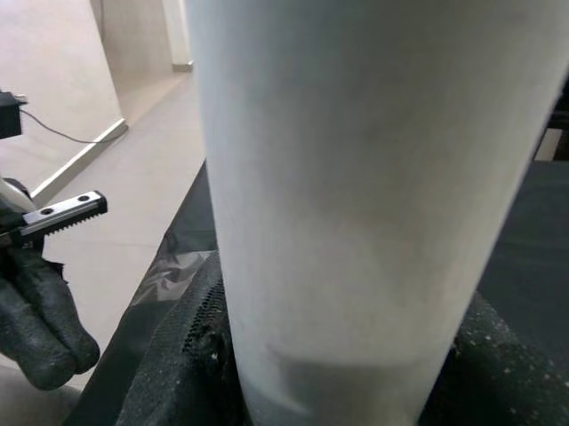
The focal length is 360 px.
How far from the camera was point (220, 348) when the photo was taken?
6.1 cm

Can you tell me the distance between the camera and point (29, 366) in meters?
0.170

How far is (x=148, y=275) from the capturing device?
346mm

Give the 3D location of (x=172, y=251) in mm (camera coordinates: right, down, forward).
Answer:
(-116, 43, 371)

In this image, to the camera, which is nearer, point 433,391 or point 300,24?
point 300,24

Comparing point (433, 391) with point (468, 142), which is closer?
point (468, 142)

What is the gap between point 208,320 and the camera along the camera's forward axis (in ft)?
0.210

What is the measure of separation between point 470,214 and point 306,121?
0.086ft

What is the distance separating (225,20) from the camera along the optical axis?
0.138 ft

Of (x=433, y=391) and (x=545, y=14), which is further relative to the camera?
(x=433, y=391)

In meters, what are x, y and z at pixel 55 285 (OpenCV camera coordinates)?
(-0.131, 0.043, 0.205)

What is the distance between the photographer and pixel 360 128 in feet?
0.140

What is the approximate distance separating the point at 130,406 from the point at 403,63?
0.062 metres

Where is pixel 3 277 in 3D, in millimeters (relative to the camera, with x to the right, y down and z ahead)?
(-154, 37, 197)

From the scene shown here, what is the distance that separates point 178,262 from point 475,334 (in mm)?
331

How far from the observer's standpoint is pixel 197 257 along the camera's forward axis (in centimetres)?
36.6

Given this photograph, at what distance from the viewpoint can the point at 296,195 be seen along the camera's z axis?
0.158 ft

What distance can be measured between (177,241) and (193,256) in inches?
1.18

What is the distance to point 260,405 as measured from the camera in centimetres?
6.1
